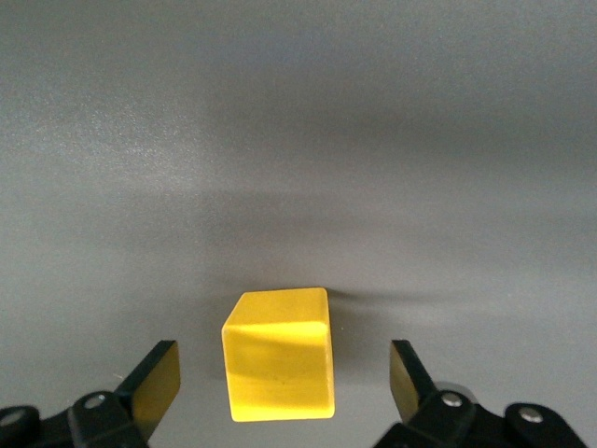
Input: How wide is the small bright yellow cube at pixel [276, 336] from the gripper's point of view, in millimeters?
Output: 47 mm
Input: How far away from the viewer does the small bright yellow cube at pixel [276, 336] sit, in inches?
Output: 6.2 in
